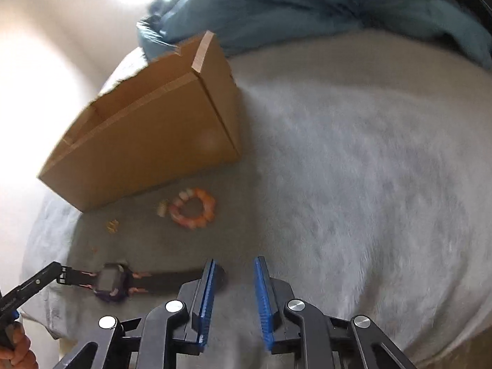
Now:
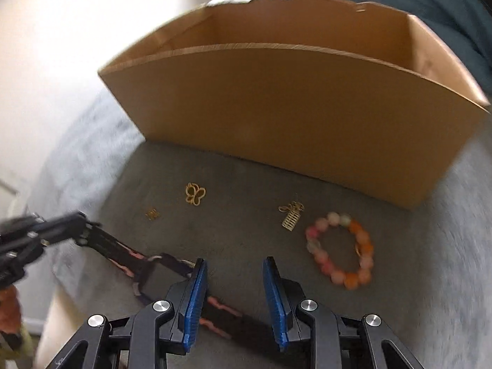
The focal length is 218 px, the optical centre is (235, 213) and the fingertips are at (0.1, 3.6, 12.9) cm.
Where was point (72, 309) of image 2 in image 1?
[67, 342]
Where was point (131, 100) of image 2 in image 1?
[61, 187]
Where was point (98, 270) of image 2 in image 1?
[73, 301]
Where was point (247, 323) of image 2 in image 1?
[154, 277]
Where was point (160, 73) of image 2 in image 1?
[75, 162]
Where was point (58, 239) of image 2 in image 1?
[46, 280]
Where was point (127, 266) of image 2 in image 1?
[88, 283]
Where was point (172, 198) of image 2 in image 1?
[102, 235]
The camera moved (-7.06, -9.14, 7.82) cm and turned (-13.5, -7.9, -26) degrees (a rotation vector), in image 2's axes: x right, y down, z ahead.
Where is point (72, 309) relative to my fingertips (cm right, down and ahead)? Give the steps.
Same point in image 1: (67, 342)
Lens distortion: too large to triangulate
Depth by eye ≈ 17.0 cm
Right of the camera ≈ -17.9 cm
Down from the camera ≈ 10.6 cm
From the fingertips = (right, down, depth) - fingertips = (-17.9, 10.6, 17.0) - (0.1, 3.6, 12.9) = (-18.0, 7.0, 4.1) cm
Would closing now pinch that exact spot? no
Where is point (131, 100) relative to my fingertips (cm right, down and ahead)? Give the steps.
Same point in image 1: (61, 187)
Lens distortion: too large to triangulate
Depth by eye ≈ 16.0 cm
Right of the camera ≈ -9.4 cm
Down from the camera ≈ -10.1 cm
From the fingertips = (right, down, depth) - fingertips = (-9.4, -10.1, 16.0) - (0.1, 3.6, 12.9) = (-9.5, -13.7, 3.1) cm
Would closing now pinch that exact spot? no
